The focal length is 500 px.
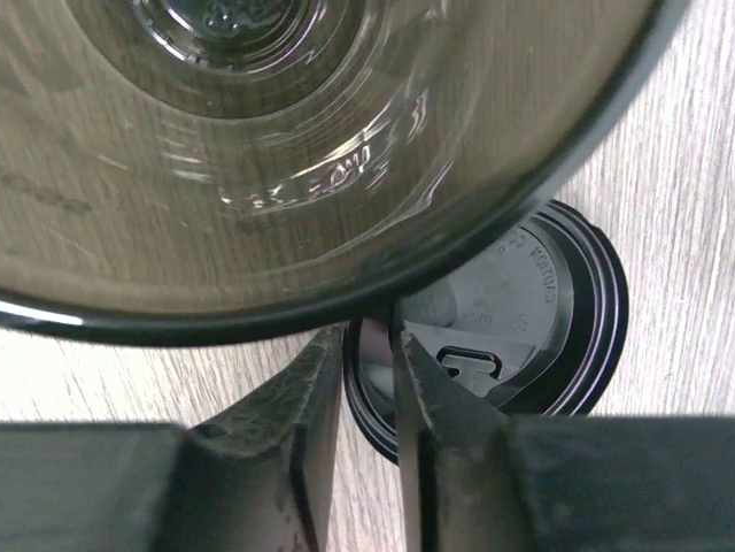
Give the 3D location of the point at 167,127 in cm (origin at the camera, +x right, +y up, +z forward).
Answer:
(-4.9, 3.7, 12.3)

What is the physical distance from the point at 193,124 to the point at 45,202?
0.04 metres

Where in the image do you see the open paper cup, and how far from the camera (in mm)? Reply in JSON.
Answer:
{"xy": [182, 173], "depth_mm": 127}

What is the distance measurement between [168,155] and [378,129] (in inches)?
2.15

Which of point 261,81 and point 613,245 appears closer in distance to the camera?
point 261,81

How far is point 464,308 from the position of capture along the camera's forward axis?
0.16 m

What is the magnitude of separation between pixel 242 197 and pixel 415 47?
59 mm

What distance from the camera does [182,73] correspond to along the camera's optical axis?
119mm

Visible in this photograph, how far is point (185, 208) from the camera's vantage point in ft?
0.43

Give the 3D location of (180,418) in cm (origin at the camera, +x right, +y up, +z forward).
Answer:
(-5.8, -4.4, 15.4)

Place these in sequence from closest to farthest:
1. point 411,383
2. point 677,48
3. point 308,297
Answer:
point 308,297 → point 411,383 → point 677,48

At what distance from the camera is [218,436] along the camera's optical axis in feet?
0.24

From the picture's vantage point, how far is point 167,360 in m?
0.15

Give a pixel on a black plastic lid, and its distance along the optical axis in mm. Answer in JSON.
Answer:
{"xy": [504, 327], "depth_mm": 165}

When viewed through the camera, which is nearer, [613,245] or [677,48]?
[677,48]

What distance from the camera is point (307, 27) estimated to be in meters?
0.12

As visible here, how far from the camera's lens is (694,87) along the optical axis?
5.91 inches

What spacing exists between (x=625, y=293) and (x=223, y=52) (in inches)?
5.48

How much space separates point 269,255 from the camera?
0.14m
